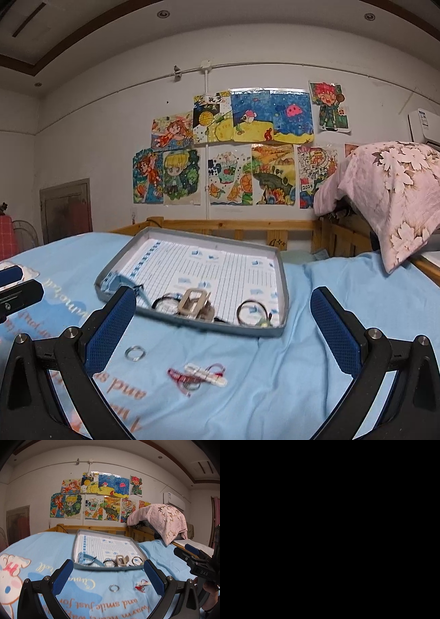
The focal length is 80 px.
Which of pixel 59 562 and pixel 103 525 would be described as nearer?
pixel 59 562

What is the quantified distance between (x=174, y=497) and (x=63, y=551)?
196.3cm

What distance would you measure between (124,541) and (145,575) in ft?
0.925

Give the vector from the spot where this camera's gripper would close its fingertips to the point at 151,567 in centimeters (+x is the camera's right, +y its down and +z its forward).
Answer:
(5.1, 0.2, -4.5)

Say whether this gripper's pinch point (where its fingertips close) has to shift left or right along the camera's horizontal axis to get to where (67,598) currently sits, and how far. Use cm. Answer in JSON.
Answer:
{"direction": "left", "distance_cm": 10.1}

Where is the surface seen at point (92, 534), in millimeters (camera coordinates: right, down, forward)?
(-95, -9, 490)

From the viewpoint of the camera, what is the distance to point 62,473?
0.899 metres

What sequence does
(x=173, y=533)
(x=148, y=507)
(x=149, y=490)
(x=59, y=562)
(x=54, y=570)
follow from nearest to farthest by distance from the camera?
(x=54, y=570)
(x=59, y=562)
(x=173, y=533)
(x=148, y=507)
(x=149, y=490)

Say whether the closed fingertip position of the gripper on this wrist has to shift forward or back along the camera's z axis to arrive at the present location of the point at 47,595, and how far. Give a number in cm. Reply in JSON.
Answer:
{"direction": "back", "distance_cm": 9.1}

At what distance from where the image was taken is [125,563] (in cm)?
32.4

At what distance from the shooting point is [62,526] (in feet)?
3.469

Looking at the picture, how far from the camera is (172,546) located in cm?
48.6

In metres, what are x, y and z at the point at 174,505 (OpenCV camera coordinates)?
(1.339, -0.614, 1.252)

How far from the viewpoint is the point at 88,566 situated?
0.272 m

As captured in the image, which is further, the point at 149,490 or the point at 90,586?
the point at 149,490

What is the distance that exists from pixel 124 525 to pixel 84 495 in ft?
2.508

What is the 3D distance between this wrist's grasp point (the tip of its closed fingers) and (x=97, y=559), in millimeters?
198

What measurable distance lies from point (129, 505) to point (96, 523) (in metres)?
0.573

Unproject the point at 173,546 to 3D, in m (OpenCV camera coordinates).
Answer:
(0.469, 0.077, 0.484)

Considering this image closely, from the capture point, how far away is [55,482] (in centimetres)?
91.3

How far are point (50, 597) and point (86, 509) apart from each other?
1.206m

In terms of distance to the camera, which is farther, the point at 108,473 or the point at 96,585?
the point at 108,473

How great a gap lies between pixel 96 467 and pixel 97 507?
26.76 inches

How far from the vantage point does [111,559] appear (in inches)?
14.43

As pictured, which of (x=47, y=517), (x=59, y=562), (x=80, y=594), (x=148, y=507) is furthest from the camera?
(x=47, y=517)

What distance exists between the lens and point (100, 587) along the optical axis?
225mm

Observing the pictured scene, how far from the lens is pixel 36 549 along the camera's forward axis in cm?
24.7
